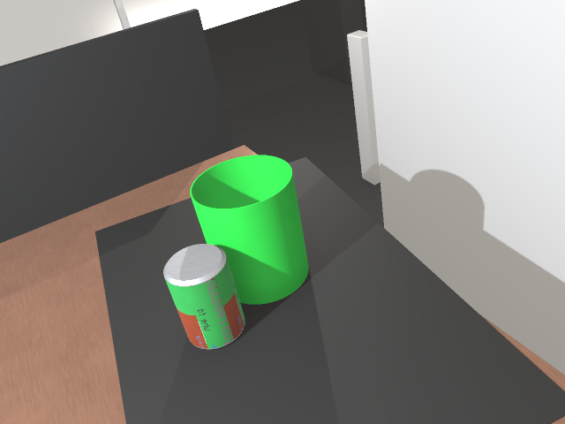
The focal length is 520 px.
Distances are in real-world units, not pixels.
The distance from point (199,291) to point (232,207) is 18.8 cm.
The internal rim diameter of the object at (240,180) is 12.6 cm.
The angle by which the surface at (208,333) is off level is 90 degrees.
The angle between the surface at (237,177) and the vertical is 1 degree.
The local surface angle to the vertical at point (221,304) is 0 degrees.
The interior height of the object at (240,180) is 14.6 cm.
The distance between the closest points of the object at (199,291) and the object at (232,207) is 1.1 cm.
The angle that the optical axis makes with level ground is 33 degrees.
